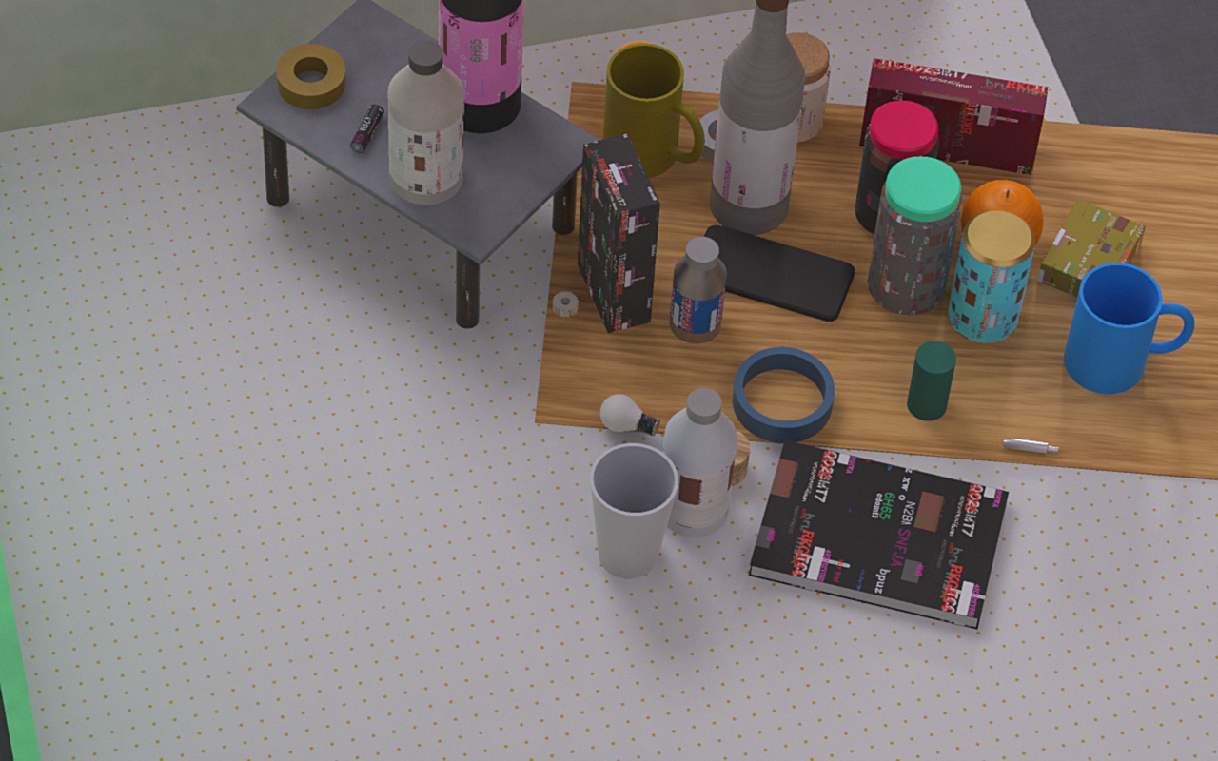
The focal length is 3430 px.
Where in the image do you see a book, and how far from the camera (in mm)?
(879,534), 3035 mm

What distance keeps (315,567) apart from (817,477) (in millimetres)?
455

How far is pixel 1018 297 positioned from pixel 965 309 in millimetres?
51

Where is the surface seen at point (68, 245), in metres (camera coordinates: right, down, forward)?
(-0.507, -0.126, 3.216)

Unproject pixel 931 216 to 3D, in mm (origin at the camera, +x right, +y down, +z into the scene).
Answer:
(290, -148, 3086)

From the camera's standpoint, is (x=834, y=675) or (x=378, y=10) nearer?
(x=834, y=675)

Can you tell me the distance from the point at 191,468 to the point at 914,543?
25.54 inches

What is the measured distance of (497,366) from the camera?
3.151 meters

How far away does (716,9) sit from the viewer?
3.638m

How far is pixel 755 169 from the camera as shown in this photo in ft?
10.425

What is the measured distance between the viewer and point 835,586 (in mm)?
3005

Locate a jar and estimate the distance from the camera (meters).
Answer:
(914, 236), 3.104 meters

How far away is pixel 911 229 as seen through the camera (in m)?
3.098

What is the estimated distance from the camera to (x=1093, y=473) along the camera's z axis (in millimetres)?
3105

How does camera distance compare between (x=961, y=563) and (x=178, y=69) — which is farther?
(x=178, y=69)

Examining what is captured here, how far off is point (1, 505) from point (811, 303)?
76.6cm

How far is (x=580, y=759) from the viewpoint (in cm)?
290.5

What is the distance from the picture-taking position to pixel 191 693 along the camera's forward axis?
2928 millimetres

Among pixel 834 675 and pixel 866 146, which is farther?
pixel 866 146
